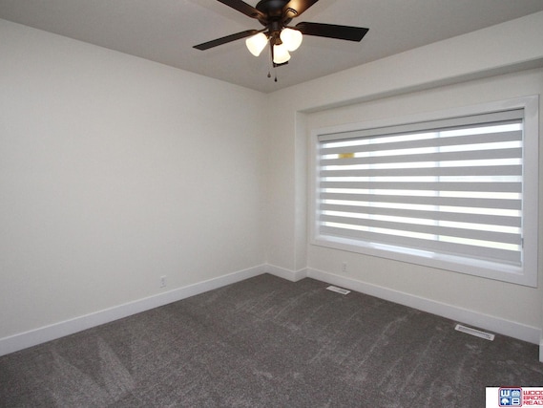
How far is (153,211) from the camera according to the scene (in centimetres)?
338

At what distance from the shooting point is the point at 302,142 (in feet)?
14.5

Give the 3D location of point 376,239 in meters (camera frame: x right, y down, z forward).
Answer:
(1.33, 0.45, 3.91)

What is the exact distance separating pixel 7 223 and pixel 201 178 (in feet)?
6.52

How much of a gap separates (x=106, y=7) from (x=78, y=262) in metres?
2.23

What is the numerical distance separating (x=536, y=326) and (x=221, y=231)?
338cm

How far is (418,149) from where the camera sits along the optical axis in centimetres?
353

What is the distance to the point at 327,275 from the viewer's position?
14.1 feet

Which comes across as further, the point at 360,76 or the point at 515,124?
the point at 360,76

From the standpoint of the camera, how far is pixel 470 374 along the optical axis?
2.33 meters

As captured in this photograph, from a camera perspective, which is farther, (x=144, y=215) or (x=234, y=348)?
(x=144, y=215)

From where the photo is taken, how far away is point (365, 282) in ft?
12.8

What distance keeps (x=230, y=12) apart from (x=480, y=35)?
7.31 ft

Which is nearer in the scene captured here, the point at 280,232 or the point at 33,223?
the point at 33,223

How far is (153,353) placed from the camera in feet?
8.25

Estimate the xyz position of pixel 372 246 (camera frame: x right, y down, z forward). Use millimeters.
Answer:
(1275, 544, 3893)

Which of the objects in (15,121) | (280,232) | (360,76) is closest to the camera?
(15,121)

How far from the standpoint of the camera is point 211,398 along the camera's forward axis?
2.01 metres

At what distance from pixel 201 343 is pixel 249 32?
2.52 meters

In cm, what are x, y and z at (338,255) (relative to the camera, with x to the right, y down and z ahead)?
(91, 71, 419)

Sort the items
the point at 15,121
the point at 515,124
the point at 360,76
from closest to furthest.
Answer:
the point at 15,121, the point at 515,124, the point at 360,76

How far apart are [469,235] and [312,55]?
2491 millimetres

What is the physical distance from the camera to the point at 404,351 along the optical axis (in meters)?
2.62
